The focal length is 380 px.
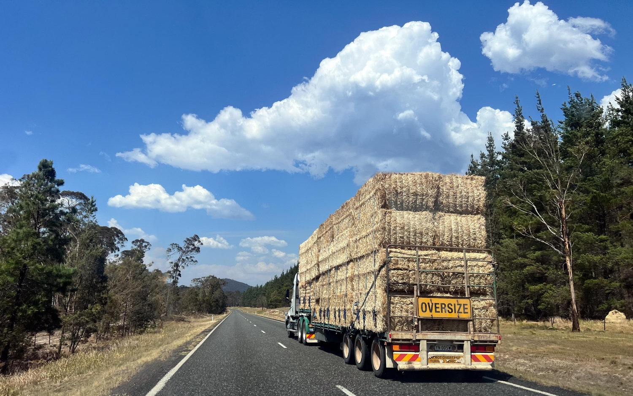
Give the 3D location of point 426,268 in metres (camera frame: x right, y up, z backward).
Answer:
(2.59, -1.65, -9.05)

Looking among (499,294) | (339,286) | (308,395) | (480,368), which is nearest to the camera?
(308,395)

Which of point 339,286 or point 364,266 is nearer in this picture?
point 364,266

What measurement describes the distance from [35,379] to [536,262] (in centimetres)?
3772

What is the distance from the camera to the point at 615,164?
32188 mm

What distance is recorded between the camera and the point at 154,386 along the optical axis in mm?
7953

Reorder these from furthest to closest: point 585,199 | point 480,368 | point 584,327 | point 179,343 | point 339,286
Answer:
point 585,199, point 584,327, point 179,343, point 339,286, point 480,368

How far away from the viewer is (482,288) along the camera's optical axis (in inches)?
363

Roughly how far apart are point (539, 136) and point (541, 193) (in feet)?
21.6

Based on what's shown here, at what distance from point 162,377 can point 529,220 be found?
115ft

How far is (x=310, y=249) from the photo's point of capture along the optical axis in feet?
55.1

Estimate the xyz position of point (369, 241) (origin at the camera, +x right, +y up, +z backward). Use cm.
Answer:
(137, -112, -984)

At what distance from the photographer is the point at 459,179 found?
9.98 meters

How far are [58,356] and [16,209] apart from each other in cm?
966

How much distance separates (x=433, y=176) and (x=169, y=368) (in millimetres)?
8670

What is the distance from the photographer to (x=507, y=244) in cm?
3812

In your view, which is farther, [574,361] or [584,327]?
[584,327]

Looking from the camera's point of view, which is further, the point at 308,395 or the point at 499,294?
the point at 499,294

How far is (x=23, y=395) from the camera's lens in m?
8.92

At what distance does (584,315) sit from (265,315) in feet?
167

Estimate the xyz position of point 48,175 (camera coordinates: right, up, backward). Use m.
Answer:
(-17.11, 1.42, -24.55)

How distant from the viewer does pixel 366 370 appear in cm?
991

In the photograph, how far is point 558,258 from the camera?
3106cm
